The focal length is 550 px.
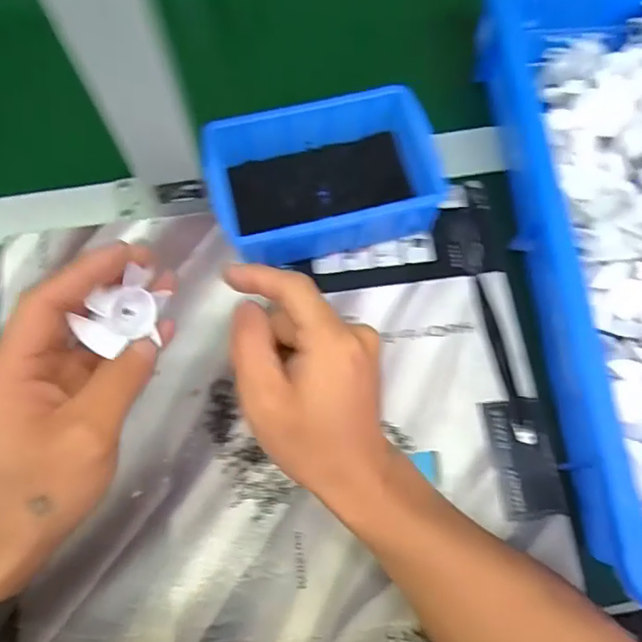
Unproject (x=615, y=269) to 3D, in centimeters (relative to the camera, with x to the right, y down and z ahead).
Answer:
(17.9, -3.1, 33.1)

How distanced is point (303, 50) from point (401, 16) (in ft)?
0.525

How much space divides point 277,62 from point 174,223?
550 millimetres

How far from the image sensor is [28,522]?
224 millimetres

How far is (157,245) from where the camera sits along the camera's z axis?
396 millimetres

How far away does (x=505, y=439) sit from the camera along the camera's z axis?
0.345m

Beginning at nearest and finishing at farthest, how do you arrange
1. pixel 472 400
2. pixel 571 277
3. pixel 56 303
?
pixel 56 303 → pixel 571 277 → pixel 472 400

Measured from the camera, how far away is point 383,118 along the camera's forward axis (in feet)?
1.258

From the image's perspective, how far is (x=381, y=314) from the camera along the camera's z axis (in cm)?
37.4

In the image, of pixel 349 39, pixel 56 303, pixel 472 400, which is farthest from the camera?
pixel 349 39

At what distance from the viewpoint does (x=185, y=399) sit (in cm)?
35.4

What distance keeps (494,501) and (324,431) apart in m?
0.141

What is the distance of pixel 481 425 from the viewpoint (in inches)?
13.72

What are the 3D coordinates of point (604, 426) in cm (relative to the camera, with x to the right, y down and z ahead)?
(14.2, 5.3, 27.3)

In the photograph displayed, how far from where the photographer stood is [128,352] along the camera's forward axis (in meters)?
0.257

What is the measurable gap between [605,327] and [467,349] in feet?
0.273

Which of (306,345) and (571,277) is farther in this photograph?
(571,277)

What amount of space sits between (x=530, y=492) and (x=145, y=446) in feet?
0.786

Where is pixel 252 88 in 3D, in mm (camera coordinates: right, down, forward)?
(-107, -362, 847)

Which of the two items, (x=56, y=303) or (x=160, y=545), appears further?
(x=160, y=545)

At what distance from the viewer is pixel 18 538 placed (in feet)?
0.743

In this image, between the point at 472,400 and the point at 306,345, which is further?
the point at 472,400

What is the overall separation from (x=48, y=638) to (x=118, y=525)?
0.218 feet
